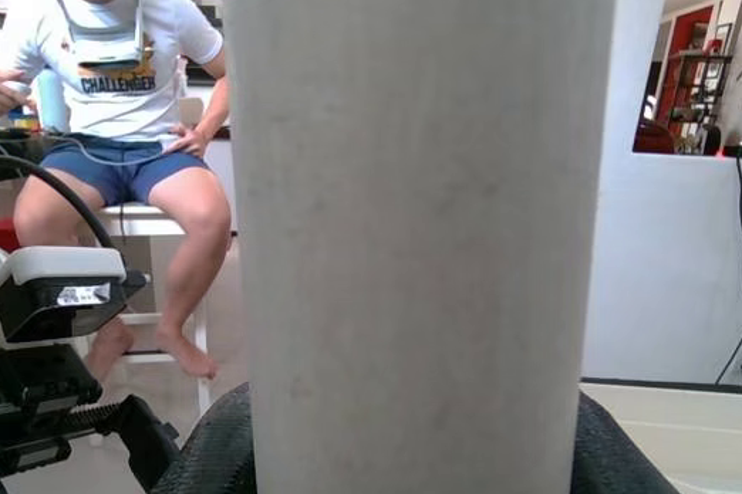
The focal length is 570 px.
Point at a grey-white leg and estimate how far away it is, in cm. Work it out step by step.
Location: (417, 337)
Edges: (248, 336), (583, 336)
Size in the image = 583 - 248 = 335 px
Real size: about 3.4 cm
Depth = focal length * real size / size in the image = 570 * 3.4 / 335 = 5.8 cm
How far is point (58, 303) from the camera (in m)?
0.233
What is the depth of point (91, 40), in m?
1.311
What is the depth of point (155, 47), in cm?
136.0
